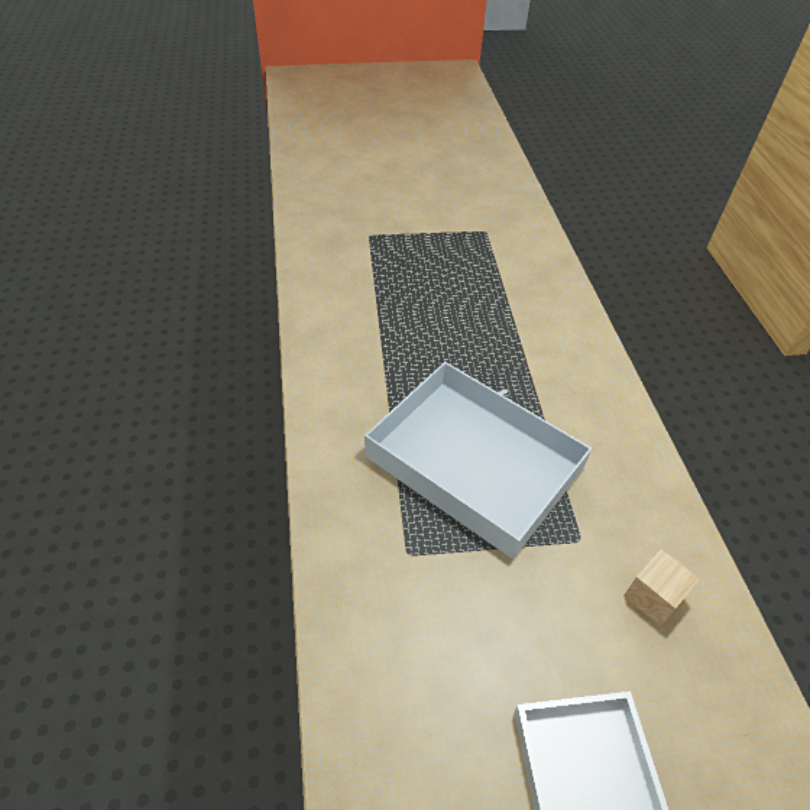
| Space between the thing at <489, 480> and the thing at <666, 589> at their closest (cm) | 12.2 centimetres |
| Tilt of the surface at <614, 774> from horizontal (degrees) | 0° |
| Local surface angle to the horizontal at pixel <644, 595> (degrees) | 89° |
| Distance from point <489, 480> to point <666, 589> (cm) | 24.2 centimetres |
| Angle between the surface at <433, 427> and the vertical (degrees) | 90° |
